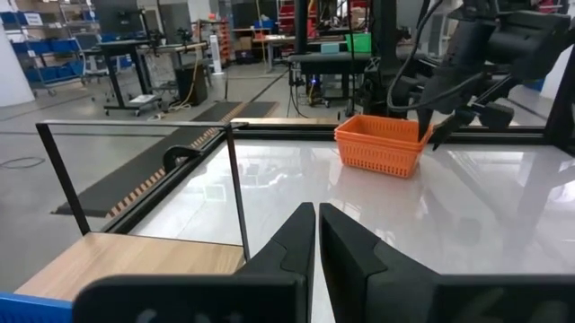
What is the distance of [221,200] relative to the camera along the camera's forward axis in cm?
47.6

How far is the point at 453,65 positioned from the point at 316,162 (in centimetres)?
28.1

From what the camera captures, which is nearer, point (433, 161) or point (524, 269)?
point (524, 269)

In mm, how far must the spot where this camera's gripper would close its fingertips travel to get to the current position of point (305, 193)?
373

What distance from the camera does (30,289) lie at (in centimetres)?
27.4

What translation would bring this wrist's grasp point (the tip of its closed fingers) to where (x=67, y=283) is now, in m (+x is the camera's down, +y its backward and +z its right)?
(0.097, -0.168, -0.225)

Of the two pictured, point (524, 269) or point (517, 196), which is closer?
point (524, 269)

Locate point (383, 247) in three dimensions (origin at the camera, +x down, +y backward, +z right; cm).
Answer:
(2.0, -7.0, 2.2)

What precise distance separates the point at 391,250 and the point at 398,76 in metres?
0.480

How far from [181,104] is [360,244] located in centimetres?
394.4

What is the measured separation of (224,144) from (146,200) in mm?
258

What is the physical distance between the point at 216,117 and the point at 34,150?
1808 mm

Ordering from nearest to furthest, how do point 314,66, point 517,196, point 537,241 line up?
point 537,241 < point 517,196 < point 314,66

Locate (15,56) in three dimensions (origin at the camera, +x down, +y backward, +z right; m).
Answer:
(-1.336, -3.593, -3.417)

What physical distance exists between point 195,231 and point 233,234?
55 mm

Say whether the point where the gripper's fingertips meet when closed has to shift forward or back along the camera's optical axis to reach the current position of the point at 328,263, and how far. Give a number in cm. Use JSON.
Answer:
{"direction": "back", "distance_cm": 2.4}

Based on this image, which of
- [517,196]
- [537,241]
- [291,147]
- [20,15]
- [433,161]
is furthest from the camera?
[20,15]

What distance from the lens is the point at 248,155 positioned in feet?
2.053

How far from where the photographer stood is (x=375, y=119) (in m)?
0.593

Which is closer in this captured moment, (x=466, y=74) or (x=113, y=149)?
(x=466, y=74)

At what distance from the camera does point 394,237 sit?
14.78 inches

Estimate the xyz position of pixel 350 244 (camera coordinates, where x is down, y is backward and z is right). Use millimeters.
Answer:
(20, -71, 15)

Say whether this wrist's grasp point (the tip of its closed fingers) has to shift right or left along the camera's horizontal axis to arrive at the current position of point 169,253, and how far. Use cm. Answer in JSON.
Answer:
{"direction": "left", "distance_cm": 13.8}

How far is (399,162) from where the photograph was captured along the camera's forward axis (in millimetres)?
500

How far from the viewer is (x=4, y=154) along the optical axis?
2.792 metres

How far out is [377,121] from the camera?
0.593 metres

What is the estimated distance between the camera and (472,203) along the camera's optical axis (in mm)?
431
